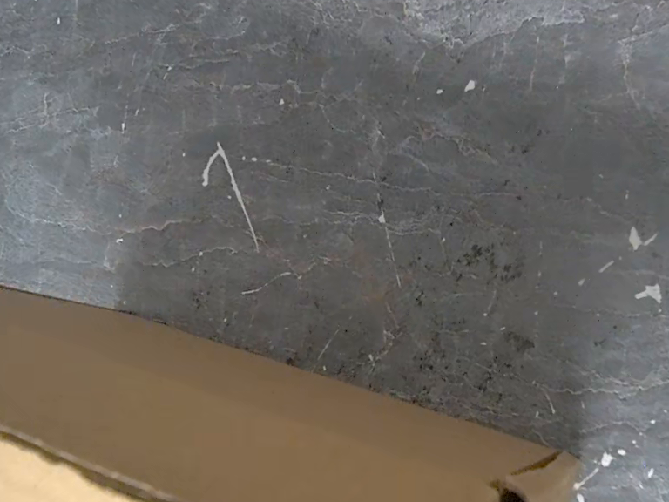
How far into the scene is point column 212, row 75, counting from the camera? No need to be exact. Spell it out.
Three hundred eighty-four millimetres
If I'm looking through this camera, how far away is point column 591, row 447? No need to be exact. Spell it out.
Two hundred forty-one millimetres
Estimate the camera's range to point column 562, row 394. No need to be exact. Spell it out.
Two hundred fifty-two millimetres
